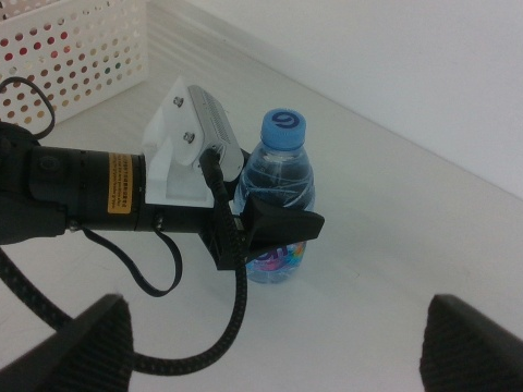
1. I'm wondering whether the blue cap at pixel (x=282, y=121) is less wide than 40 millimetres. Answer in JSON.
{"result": true}
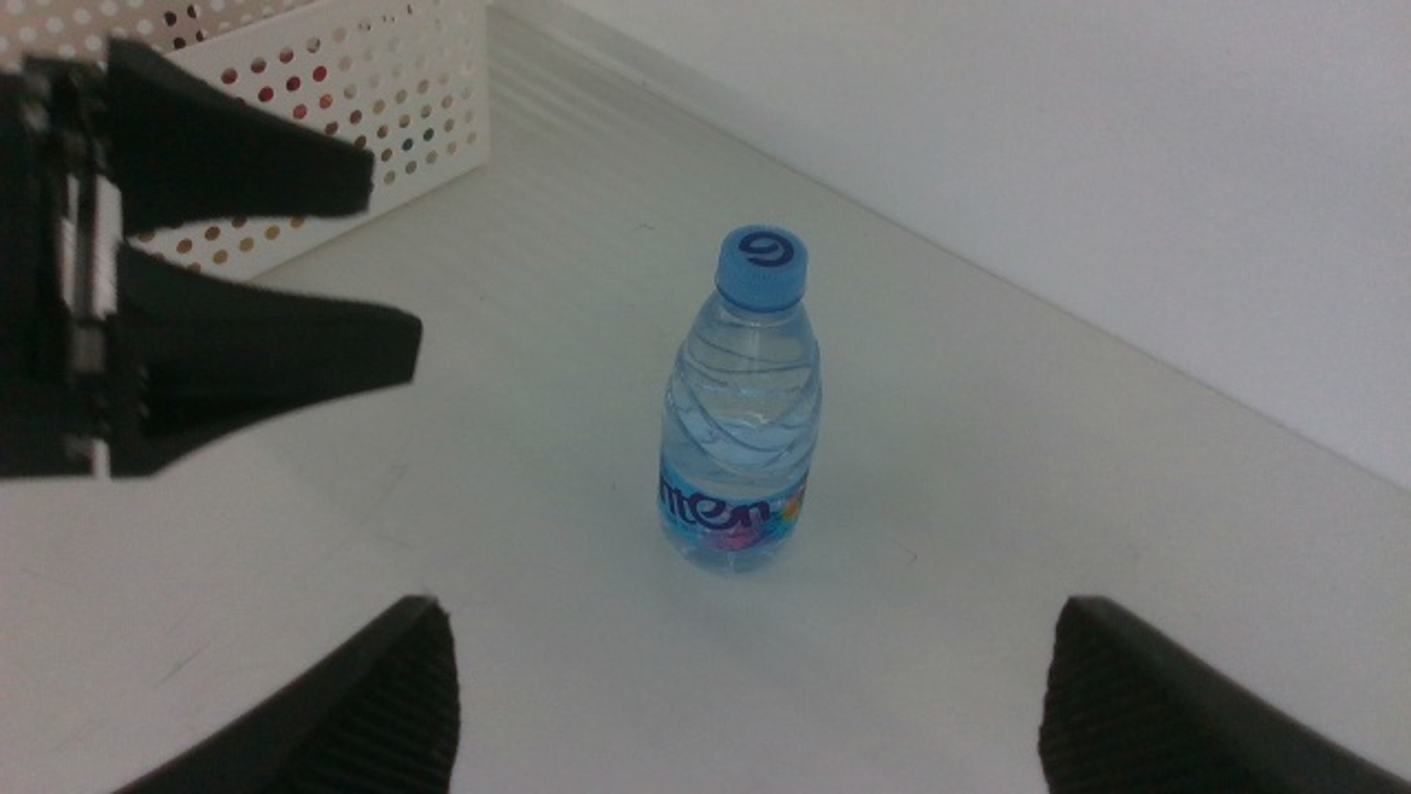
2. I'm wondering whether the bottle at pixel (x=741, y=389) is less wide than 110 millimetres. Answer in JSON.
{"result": true}
